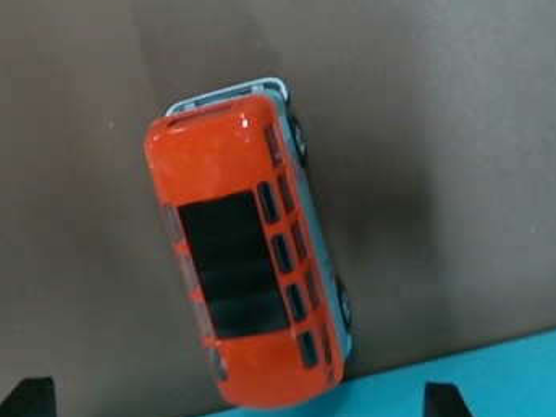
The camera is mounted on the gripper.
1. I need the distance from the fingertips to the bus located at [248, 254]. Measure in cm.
5.4
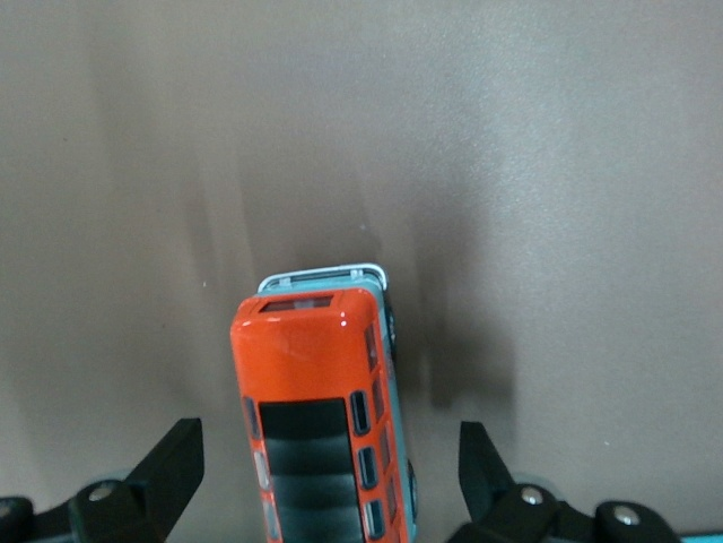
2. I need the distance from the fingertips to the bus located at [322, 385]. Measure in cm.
4.7
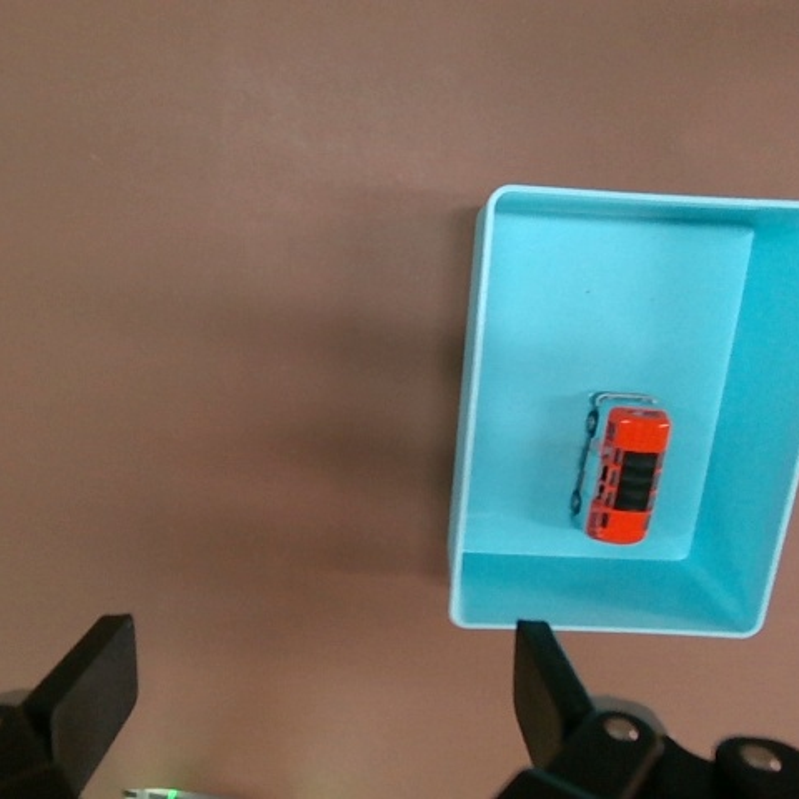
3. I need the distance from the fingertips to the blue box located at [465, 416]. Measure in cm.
32.2
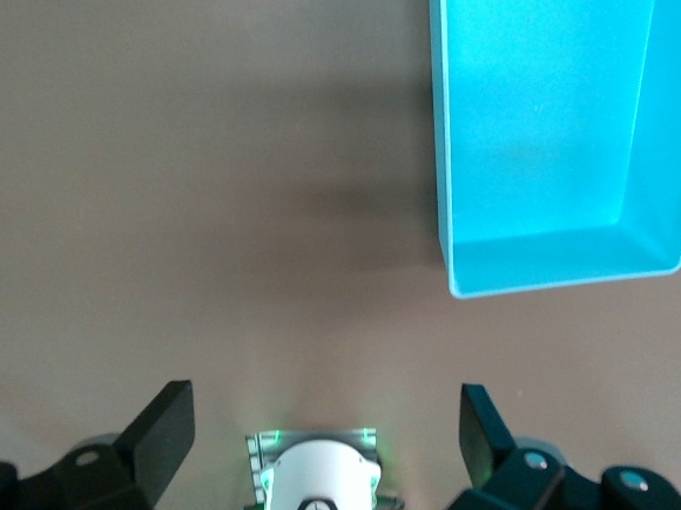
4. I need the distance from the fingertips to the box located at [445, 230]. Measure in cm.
31.4
